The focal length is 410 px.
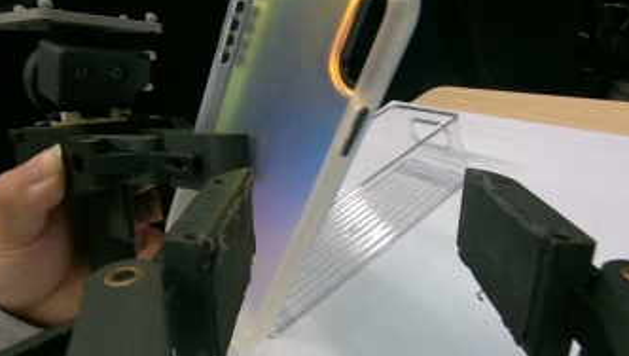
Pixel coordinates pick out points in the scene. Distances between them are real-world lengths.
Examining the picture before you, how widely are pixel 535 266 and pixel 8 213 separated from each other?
243 mm

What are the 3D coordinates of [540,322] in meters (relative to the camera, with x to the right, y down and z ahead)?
(0.041, 0.026, 0.073)

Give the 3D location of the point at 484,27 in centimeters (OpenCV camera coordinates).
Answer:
(60.5, -53.7, 144.3)

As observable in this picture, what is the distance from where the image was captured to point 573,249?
0.070 m

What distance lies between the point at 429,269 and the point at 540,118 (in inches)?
10.69

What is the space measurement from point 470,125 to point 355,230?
0.698ft

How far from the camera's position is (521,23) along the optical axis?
1421 millimetres

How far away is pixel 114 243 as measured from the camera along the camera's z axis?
0.768 ft

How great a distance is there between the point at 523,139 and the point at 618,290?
41.8 centimetres

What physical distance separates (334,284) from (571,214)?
0.664 ft

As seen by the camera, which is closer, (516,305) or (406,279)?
(516,305)

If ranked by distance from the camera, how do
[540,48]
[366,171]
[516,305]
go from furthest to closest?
1. [540,48]
2. [366,171]
3. [516,305]

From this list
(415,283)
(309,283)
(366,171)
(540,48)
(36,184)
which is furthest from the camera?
(540,48)

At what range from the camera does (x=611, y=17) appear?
159.4 centimetres

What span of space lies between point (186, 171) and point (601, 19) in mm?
1938

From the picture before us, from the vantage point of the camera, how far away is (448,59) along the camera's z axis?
149.7 centimetres

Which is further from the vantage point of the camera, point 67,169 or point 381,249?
point 381,249

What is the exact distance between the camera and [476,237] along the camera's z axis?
0.315 ft

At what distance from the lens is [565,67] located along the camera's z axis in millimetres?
1459

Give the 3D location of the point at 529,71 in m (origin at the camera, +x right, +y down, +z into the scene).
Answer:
(0.790, -0.393, 1.484)

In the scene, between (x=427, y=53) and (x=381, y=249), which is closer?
(x=381, y=249)

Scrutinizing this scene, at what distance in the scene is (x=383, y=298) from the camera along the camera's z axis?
0.328 meters

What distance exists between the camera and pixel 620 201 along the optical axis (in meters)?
0.318
